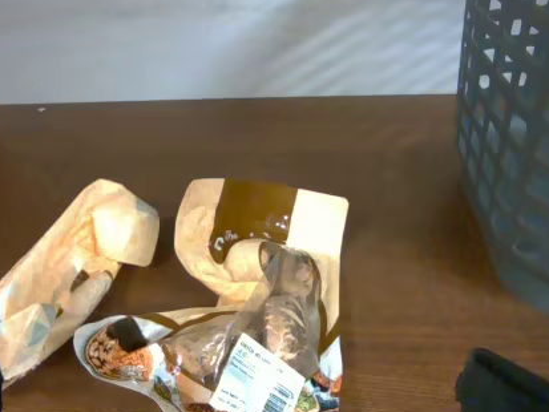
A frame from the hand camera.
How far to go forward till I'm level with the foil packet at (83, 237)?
22.6 centimetres
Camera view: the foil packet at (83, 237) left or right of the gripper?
Left
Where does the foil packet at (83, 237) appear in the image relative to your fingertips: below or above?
Above
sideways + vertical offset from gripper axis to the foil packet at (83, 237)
Left: 12.7 centimetres; down: 8.6 centimetres
